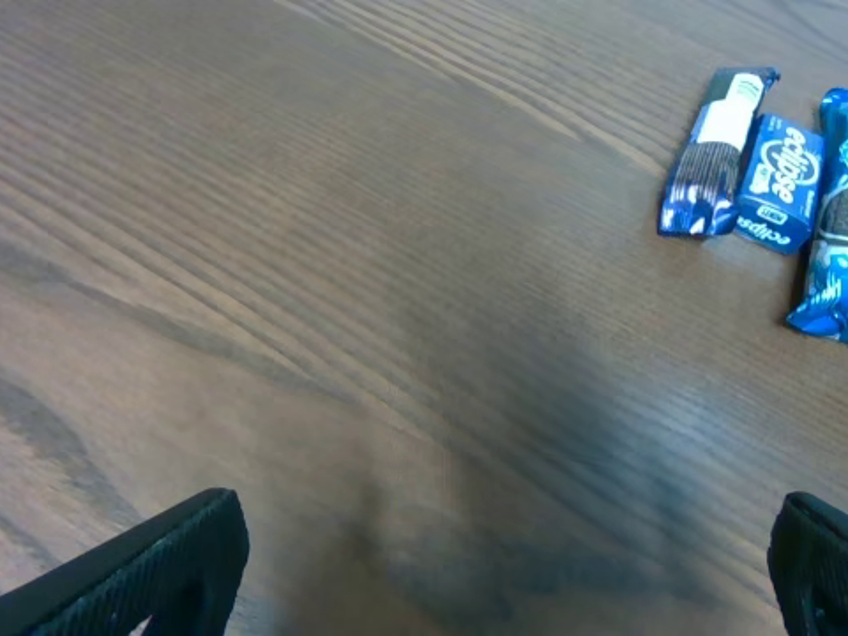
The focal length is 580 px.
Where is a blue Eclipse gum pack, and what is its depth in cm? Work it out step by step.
Location: (776, 202)
Edge pixels: (746, 174), (817, 195)
Span in the image = sqrt((817 - 746)^2 + (195 - 174)^2) = 74 px
True span ≈ 3.6 cm
Depth = focal length * true span / span in the image = 580 * 3.6 / 74 = 28.2 cm
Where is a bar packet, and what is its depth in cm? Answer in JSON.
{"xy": [698, 205], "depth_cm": 25.8}
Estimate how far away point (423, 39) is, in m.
0.322
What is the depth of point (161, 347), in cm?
20.0
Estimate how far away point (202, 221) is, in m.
0.230
